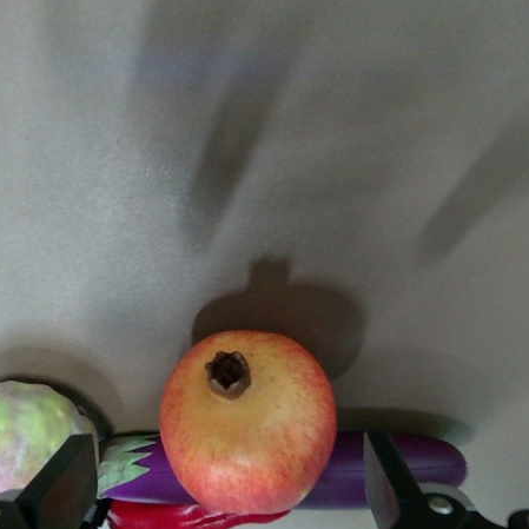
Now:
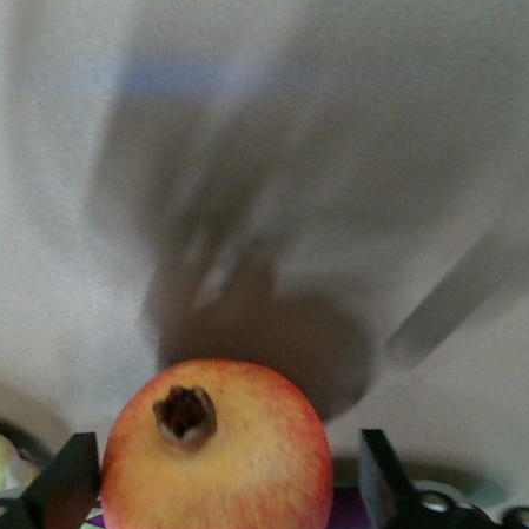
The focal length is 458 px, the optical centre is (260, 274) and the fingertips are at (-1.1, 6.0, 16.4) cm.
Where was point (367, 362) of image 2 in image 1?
[361, 330]
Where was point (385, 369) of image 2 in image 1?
[376, 335]
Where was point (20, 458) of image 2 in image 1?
[79, 414]
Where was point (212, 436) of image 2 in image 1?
[248, 386]
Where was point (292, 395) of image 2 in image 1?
[304, 356]
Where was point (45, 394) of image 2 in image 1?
[99, 360]
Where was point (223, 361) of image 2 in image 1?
[250, 331]
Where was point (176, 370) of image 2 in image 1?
[214, 339]
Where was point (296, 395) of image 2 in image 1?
[307, 356]
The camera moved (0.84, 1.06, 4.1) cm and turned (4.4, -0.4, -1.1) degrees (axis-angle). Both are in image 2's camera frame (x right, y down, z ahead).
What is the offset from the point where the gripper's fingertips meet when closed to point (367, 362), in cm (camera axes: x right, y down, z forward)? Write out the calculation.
Same point in image 1: (361, 330)
Lens distortion: small
With the camera's turn undone = (361, 330) rotated by (-4.4, 0.4, 1.1) degrees = (364, 368)
Disparity in y = 368 − 362 = 6 px, too small to triangulate
Depth ≈ 16.4 cm
Right of the camera = (x − centre x) × depth / focal length = (367 − 260) × 16.4 / 458 = 3.8 cm
Down from the camera = (y − centre y) × depth / focal length = (362 − 274) × 16.4 / 458 = 3.2 cm
From the fingertips = (right, down, depth) − fingertips = (3.8, 3.2, 16.4) − (-1.1, 6.0, 16.4) = (4.9, -2.8, 0.0) cm
Between the fingers? no
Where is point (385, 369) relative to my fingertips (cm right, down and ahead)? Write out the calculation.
Same point in image 1: (376, 335)
Lens distortion: small
With the camera's turn undone = (376, 335) rotated by (-4.4, 0.4, 1.1) degrees = (379, 374)
Disparity in x = 379 − 385 = -6 px, too small to triangulate
Depth ≈ 16.5 cm
Right of the camera = (x − centre x) × depth / focal length = (385 − 260) × 16.5 / 458 = 4.5 cm
Down from the camera = (y − centre y) × depth / focal length = (369 − 274) × 16.5 / 458 = 3.4 cm
From the fingertips = (right, down, depth) − fingertips = (4.5, 3.4, 16.5) − (-1.1, 6.0, 16.4) = (5.6, -2.6, 0.1) cm
Between the fingers? no
